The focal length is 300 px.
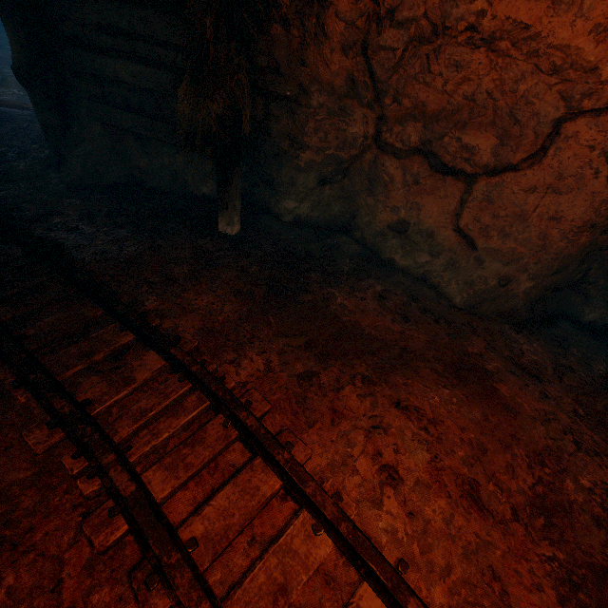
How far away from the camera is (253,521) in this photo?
1784 mm

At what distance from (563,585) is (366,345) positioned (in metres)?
1.96

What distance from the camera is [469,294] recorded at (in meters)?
3.57

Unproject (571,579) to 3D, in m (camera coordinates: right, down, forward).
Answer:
(1.54, 1.59, 1.76)

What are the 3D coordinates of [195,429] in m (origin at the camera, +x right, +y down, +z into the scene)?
(-0.77, 0.89, 2.16)

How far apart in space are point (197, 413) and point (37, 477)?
889 millimetres

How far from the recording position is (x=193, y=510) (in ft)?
5.92

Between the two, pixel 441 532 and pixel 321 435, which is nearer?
pixel 441 532

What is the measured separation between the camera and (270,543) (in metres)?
1.70

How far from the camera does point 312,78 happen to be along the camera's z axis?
319cm

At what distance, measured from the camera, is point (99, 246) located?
3.25 m

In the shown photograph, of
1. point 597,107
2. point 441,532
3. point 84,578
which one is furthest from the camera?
point 597,107

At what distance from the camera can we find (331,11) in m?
2.71

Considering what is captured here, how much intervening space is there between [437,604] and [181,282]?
2984mm

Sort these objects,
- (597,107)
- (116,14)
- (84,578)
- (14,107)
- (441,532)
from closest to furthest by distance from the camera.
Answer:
(84,578)
(441,532)
(597,107)
(116,14)
(14,107)

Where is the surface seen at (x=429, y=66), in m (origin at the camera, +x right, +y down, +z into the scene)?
(1.20, -2.25, 2.89)

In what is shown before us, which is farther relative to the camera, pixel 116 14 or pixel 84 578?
pixel 116 14

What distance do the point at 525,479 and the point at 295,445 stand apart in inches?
64.7

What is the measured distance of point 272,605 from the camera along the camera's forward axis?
57.2 inches

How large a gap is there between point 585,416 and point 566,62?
299 cm

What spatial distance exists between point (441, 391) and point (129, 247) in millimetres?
3395

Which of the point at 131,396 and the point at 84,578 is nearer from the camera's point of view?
the point at 84,578

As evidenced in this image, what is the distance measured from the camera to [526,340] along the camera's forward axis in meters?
3.30
